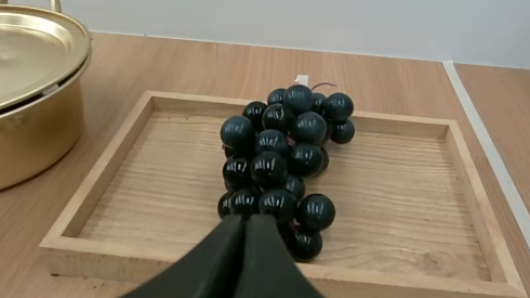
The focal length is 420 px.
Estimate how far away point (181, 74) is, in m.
0.423
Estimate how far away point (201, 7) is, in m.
0.463
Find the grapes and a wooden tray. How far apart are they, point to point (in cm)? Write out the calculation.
Grapes: at (272, 167), depth ≈ 23.3 cm
Wooden tray: at (401, 220), depth ≈ 27.5 cm
Gap across the image ≈ 9.2 cm
Depth gap = 27.5 - 23.3 = 4.2 cm
Distance = sqrt(gap across the image^2 + depth gap^2) = sqrt(9.2^2 + 4.2^2) = 10.1 cm
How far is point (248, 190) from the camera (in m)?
0.240
